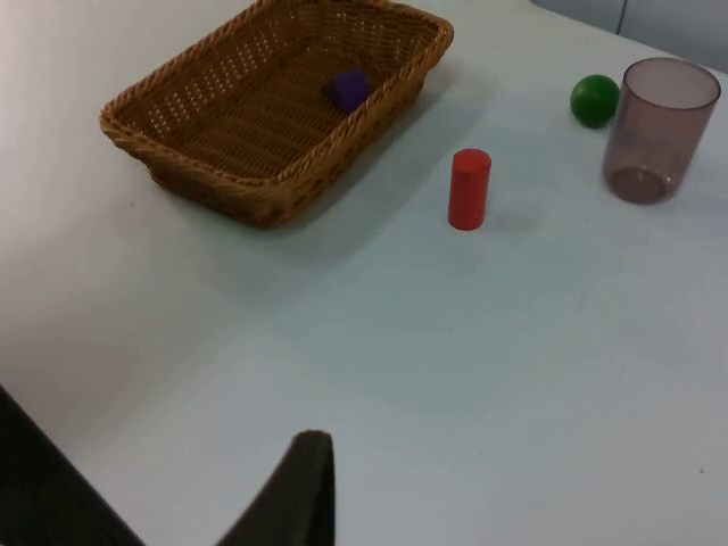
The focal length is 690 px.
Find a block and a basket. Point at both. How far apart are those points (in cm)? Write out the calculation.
Block: pixel (349, 89), depth ≈ 64.4 cm
Basket: pixel (266, 188), depth ≈ 49.9 cm
Difference across the image ≈ 12.7 cm
Depth difference = 64.4 − 49.9 = 14.5 cm
Total distance = √(difference across the image² + depth difference²) = √(12.7² + 14.5²) = 19.3 cm
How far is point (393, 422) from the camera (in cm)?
44.7
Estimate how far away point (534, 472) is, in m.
0.422
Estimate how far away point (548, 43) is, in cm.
74.8
